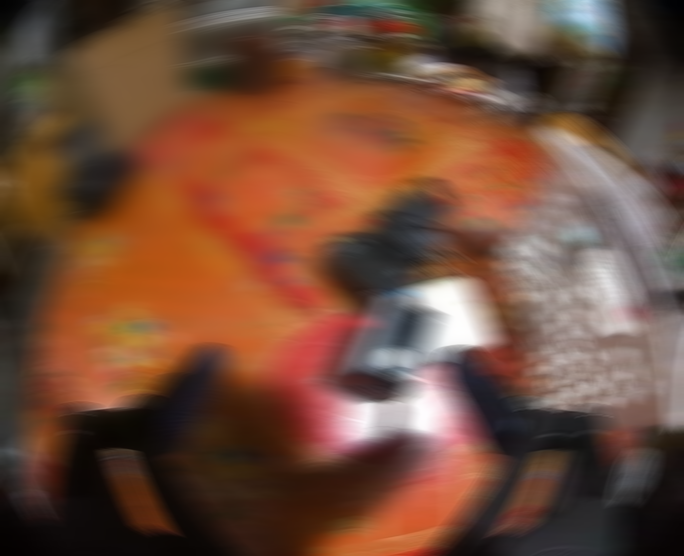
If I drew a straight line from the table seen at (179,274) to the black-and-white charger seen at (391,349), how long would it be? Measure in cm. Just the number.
16.9
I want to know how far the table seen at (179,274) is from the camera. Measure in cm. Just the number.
18.5
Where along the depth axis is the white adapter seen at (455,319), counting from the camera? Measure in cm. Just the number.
14.9
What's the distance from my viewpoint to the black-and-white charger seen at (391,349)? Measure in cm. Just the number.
11.5
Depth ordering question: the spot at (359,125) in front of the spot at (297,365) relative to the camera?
No.
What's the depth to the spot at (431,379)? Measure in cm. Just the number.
15.6
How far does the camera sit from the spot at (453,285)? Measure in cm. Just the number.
16.2
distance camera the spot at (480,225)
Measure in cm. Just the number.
23.7
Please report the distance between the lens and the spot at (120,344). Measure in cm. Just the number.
14.7
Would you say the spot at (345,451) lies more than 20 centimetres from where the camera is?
No.
